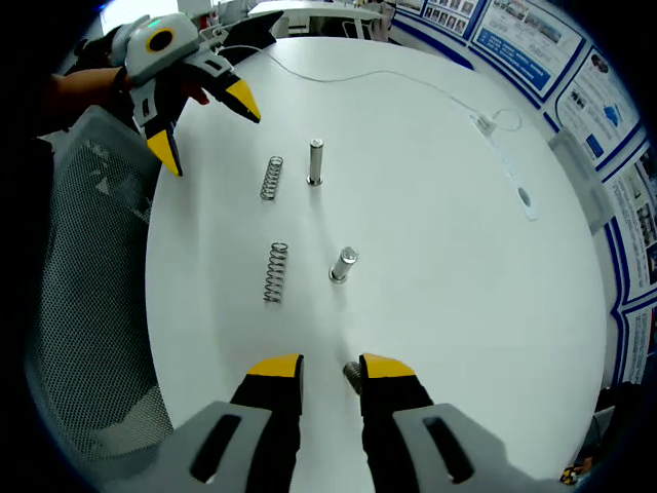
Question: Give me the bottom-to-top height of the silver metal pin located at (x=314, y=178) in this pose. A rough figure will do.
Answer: 6 centimetres

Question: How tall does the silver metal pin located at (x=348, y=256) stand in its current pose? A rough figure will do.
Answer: 6 centimetres

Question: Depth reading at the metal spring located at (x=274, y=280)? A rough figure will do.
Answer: 19 centimetres

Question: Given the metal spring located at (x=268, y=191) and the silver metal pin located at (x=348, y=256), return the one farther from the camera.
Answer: The metal spring

